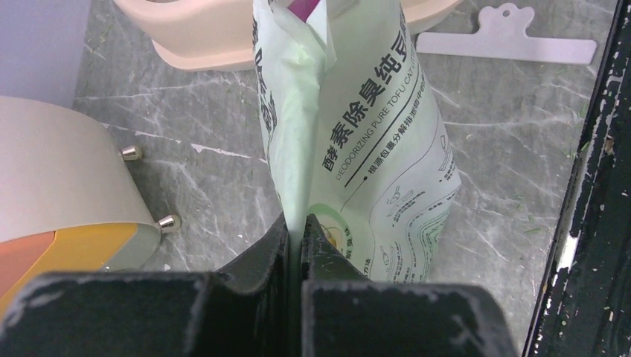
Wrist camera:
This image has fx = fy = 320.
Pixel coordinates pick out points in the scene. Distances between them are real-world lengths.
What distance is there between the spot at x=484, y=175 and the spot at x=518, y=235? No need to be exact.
0.06 metres
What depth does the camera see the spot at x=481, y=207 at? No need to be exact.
0.31 metres
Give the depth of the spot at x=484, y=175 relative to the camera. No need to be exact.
0.31 metres
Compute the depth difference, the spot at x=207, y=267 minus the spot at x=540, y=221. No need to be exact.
0.14 metres
